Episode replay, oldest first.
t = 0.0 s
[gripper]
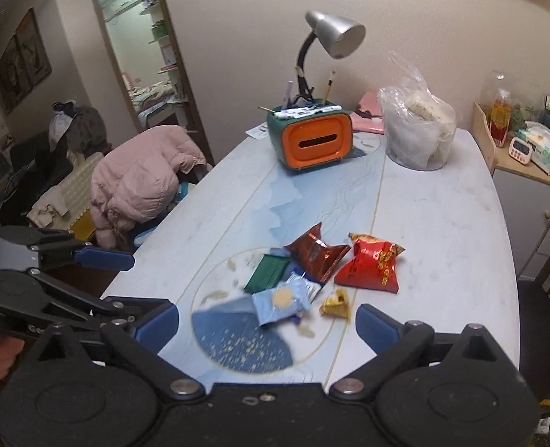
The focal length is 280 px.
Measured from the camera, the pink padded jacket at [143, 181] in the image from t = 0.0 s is 102.8cm away.
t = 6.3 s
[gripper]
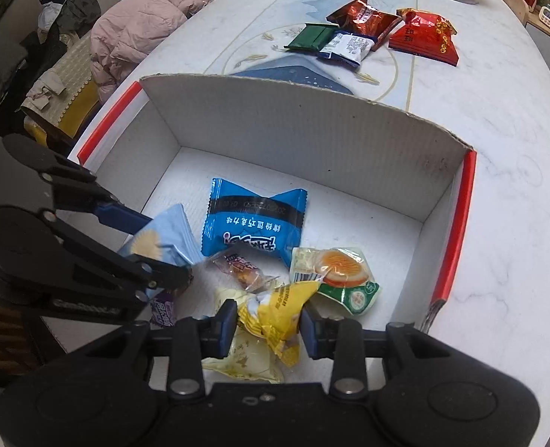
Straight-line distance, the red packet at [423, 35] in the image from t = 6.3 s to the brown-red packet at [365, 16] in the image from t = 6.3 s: 9.1cm.
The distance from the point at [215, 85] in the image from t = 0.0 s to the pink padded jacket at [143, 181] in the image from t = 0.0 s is 57.6cm.
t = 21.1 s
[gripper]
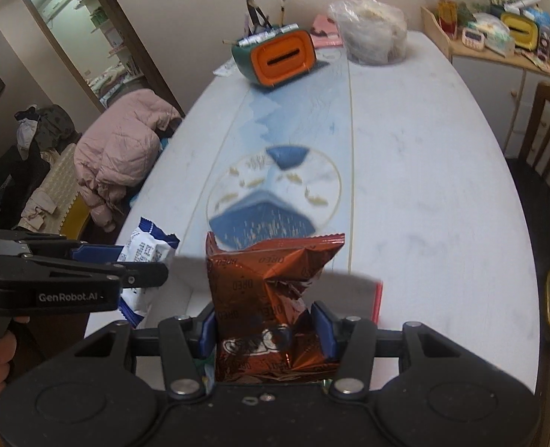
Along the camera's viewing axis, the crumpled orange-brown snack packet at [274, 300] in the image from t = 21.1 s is 11.4cm out.
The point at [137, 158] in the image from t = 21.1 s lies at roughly 100.7cm from the camera.
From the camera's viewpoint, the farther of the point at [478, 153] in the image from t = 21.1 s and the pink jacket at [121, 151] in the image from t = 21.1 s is the pink jacket at [121, 151] in the image from t = 21.1 s.
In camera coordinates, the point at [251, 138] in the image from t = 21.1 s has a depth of 60.5cm.
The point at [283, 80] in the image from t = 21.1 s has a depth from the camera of 70.3cm.
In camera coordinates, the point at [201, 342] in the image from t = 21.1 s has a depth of 9.3cm.
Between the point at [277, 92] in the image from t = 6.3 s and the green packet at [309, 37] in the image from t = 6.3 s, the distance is 26.9cm.
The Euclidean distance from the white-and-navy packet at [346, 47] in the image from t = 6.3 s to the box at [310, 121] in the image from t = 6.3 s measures 23.0cm.
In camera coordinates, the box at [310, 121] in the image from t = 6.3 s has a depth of 18.9cm.
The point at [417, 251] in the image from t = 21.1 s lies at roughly 35.5cm from the camera.
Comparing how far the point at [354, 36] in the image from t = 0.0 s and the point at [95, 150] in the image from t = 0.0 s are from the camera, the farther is the point at [95, 150] in the image from t = 0.0 s.
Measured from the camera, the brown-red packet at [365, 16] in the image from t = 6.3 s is 31.8cm away.
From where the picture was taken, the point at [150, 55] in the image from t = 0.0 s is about 277.0cm away.
